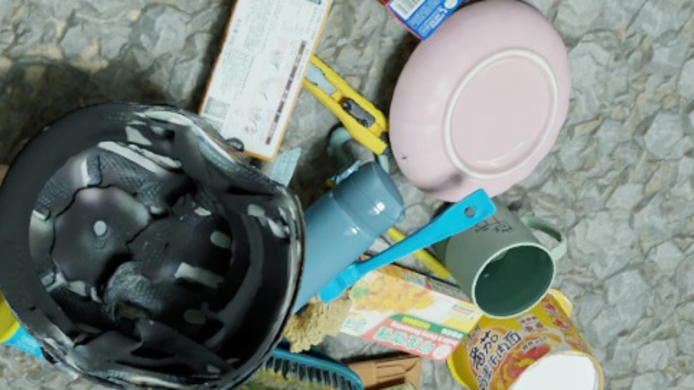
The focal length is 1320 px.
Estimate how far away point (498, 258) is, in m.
1.21
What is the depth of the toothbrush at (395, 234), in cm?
124.0
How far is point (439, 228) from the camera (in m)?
1.18
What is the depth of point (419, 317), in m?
1.28
